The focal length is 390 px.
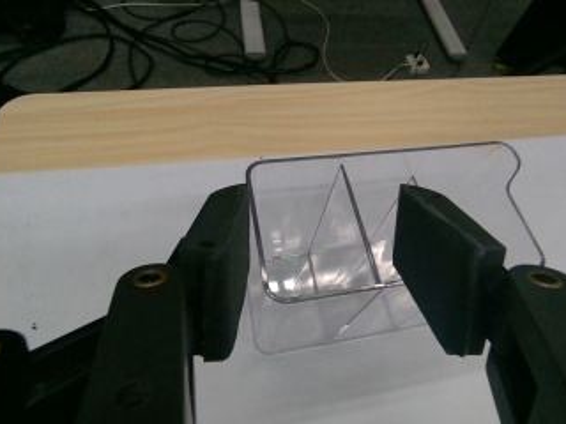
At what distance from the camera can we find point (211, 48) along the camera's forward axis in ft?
4.055

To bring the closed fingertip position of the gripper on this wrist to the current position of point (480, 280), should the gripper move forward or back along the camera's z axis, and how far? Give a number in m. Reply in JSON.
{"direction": "back", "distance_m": 0.039}

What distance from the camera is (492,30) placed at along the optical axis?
1.447 meters

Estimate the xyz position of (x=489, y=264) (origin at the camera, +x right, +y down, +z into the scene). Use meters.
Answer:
(0.040, 0.010, 0.073)

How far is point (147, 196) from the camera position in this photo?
26.1 cm

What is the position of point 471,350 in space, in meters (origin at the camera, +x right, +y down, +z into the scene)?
(0.039, 0.029, 0.078)

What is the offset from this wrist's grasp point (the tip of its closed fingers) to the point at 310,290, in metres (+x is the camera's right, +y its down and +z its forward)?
(0.003, 0.041, 0.125)

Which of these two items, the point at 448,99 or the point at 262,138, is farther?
the point at 448,99

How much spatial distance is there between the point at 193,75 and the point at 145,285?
120.4 centimetres

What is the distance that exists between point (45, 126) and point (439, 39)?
4.687 feet

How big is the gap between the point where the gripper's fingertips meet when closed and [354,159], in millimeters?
67

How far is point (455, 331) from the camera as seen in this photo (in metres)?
0.081

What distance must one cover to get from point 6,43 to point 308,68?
892 mm

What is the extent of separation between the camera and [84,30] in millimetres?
1213

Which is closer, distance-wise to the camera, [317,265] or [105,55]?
[317,265]

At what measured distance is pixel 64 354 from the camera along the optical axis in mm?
67

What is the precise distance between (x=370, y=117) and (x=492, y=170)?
0.173 metres

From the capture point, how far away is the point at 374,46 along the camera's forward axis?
4.343 ft

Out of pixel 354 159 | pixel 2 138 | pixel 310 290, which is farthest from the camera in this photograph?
pixel 2 138

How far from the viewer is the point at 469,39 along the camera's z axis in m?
1.401

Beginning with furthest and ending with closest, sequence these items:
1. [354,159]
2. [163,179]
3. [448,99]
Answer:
[448,99] → [163,179] → [354,159]

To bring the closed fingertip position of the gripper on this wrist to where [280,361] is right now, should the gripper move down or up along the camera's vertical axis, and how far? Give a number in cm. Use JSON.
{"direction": "down", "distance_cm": 7.7}

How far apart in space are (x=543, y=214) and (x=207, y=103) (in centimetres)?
28.6

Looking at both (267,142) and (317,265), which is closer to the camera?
(317,265)

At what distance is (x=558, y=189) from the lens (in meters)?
0.299

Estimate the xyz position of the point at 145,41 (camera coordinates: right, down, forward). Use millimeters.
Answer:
(-429, -537, 1217)

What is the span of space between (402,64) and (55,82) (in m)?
1.066
